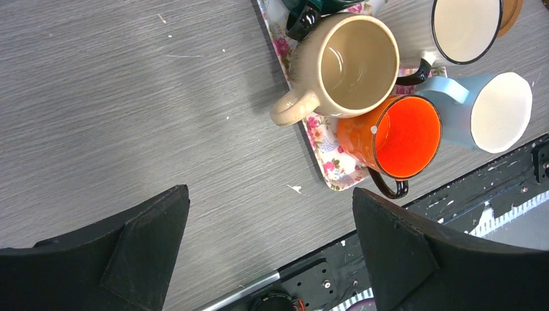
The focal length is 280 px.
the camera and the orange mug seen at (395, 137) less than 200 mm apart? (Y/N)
N.
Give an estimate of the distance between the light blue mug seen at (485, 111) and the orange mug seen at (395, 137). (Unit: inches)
Approx. 3.8 in.
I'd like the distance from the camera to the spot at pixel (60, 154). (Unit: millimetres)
Approx. 283 mm.
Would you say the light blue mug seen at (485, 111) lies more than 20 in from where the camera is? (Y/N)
N.
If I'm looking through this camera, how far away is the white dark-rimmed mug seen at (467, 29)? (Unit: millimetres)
Approx. 281 mm.
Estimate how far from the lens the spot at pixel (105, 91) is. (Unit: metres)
Approx. 0.282 m.
